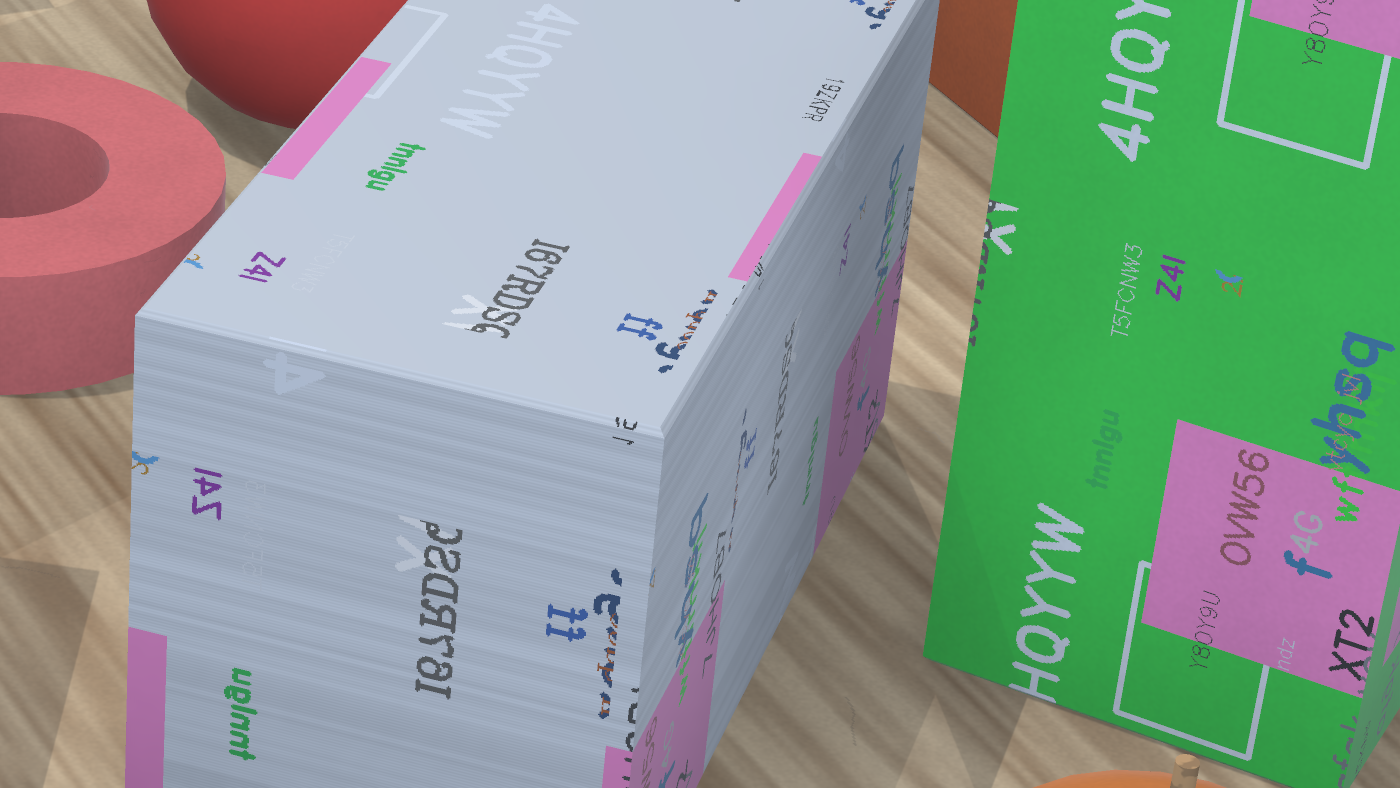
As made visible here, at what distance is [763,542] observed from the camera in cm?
50.8

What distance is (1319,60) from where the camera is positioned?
0.466 m

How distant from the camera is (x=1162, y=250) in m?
0.486

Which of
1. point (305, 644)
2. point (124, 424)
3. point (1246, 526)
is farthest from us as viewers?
point (124, 424)

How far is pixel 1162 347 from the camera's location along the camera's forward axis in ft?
1.615

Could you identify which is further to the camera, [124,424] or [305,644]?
[124,424]

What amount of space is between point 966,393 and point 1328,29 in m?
0.072

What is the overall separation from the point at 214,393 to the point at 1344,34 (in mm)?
135

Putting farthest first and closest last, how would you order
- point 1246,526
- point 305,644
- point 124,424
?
point 124,424 → point 1246,526 → point 305,644

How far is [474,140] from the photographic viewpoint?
19.19 inches

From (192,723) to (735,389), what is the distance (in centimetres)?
7.5

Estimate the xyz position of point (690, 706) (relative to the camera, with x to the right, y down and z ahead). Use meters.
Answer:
(-0.001, 0.038, 0.484)

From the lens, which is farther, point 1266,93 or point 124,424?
point 124,424

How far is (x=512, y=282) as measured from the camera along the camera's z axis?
45.9cm

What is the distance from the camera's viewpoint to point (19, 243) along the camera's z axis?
22.20 inches

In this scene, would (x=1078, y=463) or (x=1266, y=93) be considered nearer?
(x=1266, y=93)

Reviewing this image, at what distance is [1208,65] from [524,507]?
0.098 meters

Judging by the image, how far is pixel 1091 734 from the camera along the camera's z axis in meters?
0.519

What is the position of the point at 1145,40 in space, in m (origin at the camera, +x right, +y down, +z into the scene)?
(0.052, -0.042, 0.475)

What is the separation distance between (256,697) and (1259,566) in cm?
12.6

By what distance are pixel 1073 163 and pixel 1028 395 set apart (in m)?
0.033

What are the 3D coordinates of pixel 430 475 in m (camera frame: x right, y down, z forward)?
(-0.030, 0.009, 0.446)

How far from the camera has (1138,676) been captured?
51.5cm
